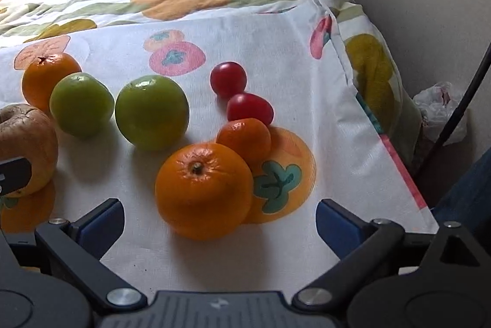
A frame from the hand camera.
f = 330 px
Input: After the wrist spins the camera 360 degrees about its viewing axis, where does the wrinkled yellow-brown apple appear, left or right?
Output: left
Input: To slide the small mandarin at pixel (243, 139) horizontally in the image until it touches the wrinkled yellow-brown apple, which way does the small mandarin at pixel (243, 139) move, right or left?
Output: left
